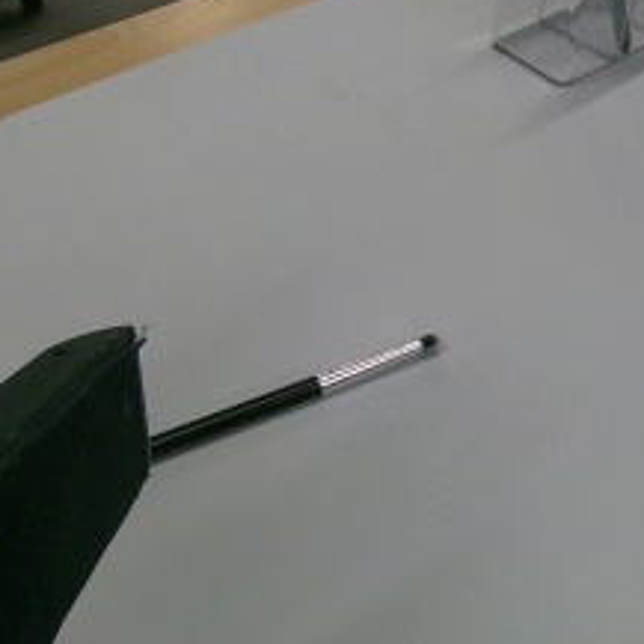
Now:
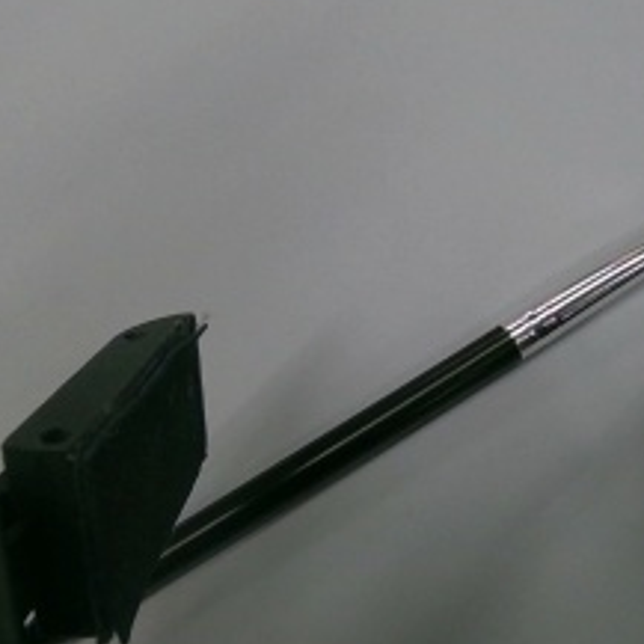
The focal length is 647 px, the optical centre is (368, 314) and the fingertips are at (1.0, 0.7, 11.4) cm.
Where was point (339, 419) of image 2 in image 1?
[203, 414]
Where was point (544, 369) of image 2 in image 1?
[333, 404]
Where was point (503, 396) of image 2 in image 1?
[307, 415]
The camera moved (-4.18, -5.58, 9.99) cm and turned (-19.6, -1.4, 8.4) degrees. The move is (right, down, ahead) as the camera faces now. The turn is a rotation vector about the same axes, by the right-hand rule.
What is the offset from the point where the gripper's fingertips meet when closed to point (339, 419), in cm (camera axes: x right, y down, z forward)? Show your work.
Same point in image 1: (203, 414)
Lens distortion: small
Corrected for the turn = (203, 414) rotated by (19.6, 1.4, -8.4) degrees = (220, 213)
Parallax in y = 213 - 419 = -206 px
Pixels from centre = 213 - 314 = -101 px
Depth = (focal length × move down - pixels from centre × move ahead) / parallax = (647 × (-5.58) - (-101) × 9.99) / (-206) = (-3610.26 - (-1008.99)) / (-206) = -2601.27 / (-206) = 12.6 cm
Right of the camera = (x - centre x) × depth / focal length = (339 - 368) × 12.6 / 647 = -0.6 cm
Down from the camera = (y - centre y) × depth / focal length = (419 - 314) × 12.6 / 647 = 2.0 cm
From the fingertips = (right, down, depth) - fingertips = (-0.6, 2.0, 12.6) - (1.0, 0.7, 11.4) = (-1.6, 1.3, 1.2) cm
Between the fingers? maybe
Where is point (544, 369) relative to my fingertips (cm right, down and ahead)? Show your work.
Same point in image 1: (333, 404)
Lens distortion: small
Corrected for the turn = (333, 404) rotated by (19.6, 1.4, -8.4) degrees = (346, 184)
Parallax in x = 346 - 544 = -198 px
Pixels from centre = 346 - 368 = -22 px
Depth = (focal length × move right - pixels from centre × move ahead) / parallax = (647 × (-4.18) - (-22) × 9.99) / (-198) = (-2704.46 - (-219.78)) / (-198) = -2484.68 / (-198) = 12.5 cm
Right of the camera = (x - centre x) × depth / focal length = (544 - 368) × 12.5 / 647 = 3.4 cm
Down from the camera = (y - centre y) × depth / focal length = (369 - 314) × 12.5 / 647 = 1.1 cm
From the fingertips = (right, down, depth) - fingertips = (3.4, 1.1, 12.5) - (1.0, 0.7, 11.4) = (2.4, 0.4, 1.1) cm
Between the fingers? maybe
